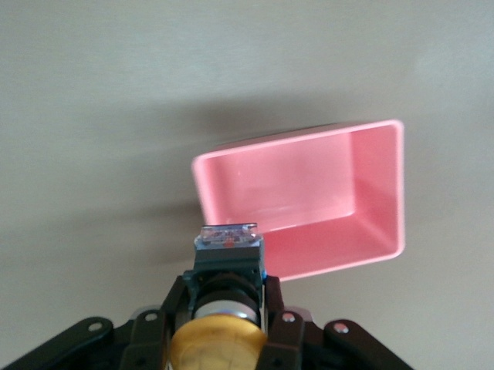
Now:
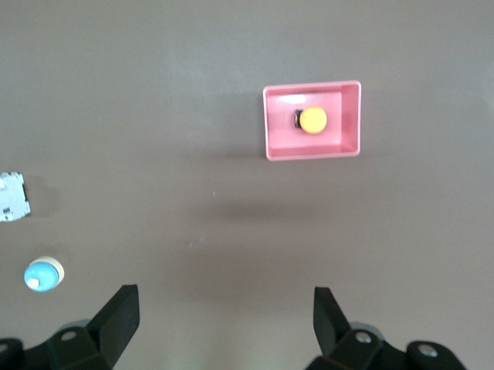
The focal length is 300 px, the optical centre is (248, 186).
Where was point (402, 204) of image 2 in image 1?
[456, 289]
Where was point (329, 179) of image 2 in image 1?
[342, 272]
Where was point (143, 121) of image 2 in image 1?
out of view
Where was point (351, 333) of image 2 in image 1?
on the gripper
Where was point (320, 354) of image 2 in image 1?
on the gripper
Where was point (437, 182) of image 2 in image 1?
out of view
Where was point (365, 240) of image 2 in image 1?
[402, 347]
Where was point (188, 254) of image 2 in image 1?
out of view
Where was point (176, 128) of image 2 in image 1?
[56, 230]
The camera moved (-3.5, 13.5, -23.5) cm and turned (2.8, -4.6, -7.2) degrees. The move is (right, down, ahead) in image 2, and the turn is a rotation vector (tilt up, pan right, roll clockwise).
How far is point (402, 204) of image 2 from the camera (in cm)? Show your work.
Match in image 1: (456, 289)
Lens distortion: small
Corrected for the turn = (456, 289) rotated by (-2.8, 4.6, 7.2) degrees = (482, 342)
Shift in y = 342 - 204 = 138 px
Pixels from centre = 342 - 186 = 156 px
Depth = (focal length * move down - pixels from centre * move ahead) / shift = (300 * 13.5 - 156 * (-23.5)) / 138 = (4050 - (-3666)) / 138 = 7716 / 138 = 55.9 cm
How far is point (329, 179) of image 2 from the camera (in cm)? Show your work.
Match in image 1: (342, 272)
Lens distortion: small
Corrected for the turn = (342, 272) rotated by (-2.8, 4.6, 7.2) degrees = (358, 304)
Shift in y = 304 - 179 = 125 px
Pixels from centre = 304 - 186 = 118 px
Depth = (focal length * move down - pixels from centre * move ahead) / shift = (300 * 13.5 - 118 * (-23.5)) / 125 = (4050 - (-2773)) / 125 = 6823 / 125 = 54.6 cm
